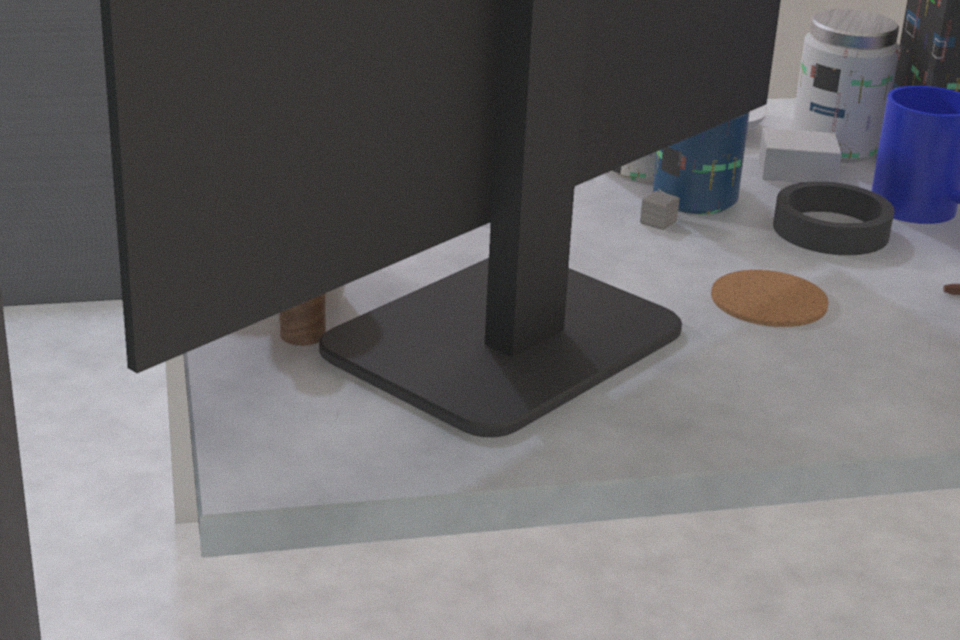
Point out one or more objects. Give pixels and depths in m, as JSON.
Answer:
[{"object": "coaster", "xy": [769, 298], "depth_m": 1.139}]

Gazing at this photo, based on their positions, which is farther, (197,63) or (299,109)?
(299,109)

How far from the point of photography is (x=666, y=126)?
1.129 m

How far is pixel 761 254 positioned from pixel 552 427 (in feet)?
1.056

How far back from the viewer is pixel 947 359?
3.528ft

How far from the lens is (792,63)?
192.3 cm

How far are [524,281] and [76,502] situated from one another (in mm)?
1245

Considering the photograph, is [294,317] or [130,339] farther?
[294,317]

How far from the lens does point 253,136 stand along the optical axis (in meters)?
0.820

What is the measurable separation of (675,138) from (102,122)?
1518 mm

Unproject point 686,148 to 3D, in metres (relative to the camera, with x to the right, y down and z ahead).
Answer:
(0.167, -0.139, 1.251)

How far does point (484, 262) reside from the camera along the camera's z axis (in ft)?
3.802

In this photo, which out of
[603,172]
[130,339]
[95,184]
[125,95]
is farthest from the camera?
[95,184]

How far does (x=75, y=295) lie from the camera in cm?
258.3

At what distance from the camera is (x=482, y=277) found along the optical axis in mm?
1136

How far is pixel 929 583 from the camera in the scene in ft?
6.570

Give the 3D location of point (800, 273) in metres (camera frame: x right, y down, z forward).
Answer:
(0.247, -0.036, 1.188)

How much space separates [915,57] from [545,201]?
533mm
